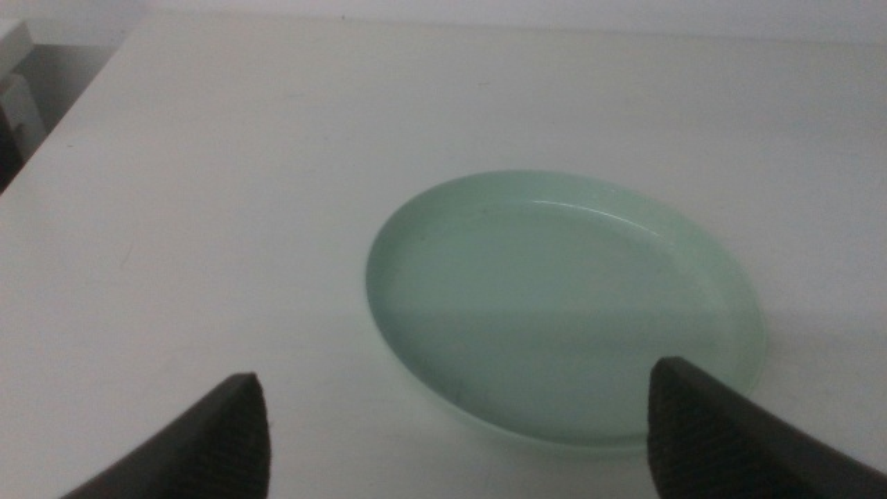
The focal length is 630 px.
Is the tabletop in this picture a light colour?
Yes, it is.
Estimate the distance between the fingertips and the mint green bowl at pixel x=563, y=305. Measure in cm.
19.1 cm
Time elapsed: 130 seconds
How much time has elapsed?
130 seconds
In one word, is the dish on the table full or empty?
Empty
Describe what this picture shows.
A shallow, pale green oval dish sits on a whitish table, with two dark gripper fingers at the bottom edge of the view.
